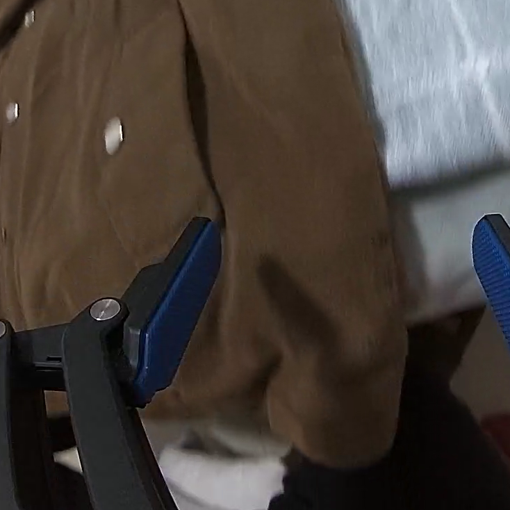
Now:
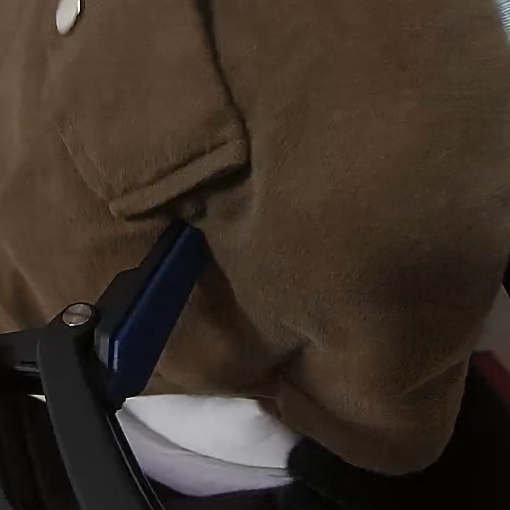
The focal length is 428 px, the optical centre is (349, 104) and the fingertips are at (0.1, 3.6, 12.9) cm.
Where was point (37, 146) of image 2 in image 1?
[93, 232]
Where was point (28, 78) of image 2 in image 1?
[85, 184]
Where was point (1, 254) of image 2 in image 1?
[62, 305]
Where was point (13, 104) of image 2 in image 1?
[73, 202]
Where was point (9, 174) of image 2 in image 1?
[70, 248]
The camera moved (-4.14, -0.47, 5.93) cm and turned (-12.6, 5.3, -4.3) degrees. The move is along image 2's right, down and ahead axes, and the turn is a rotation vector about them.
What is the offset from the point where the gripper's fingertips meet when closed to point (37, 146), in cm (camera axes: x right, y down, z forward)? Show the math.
Same point in image 1: (93, 232)
Lens distortion: too large to triangulate
Estimated depth ≈ 13.6 cm
Right of the camera ≈ -12.3 cm
Down from the camera ≈ 1.6 cm
From the fingertips = (right, down, depth) - fingertips = (-12.3, 1.6, 13.6) - (0.1, 3.6, 12.9) = (-12.4, -2.0, 0.7) cm
Between the fingers? no
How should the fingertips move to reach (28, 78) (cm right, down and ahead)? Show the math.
Same point in image 1: (85, 184)
Lens distortion: too large to triangulate
Estimated depth ≈ 14.6 cm
Right of the camera ≈ -13.8 cm
Down from the camera ≈ -1.2 cm
From the fingertips = (right, down, depth) - fingertips = (-13.8, -1.2, 14.6) - (0.1, 3.6, 12.9) = (-13.9, -4.8, 1.7) cm
Between the fingers? no
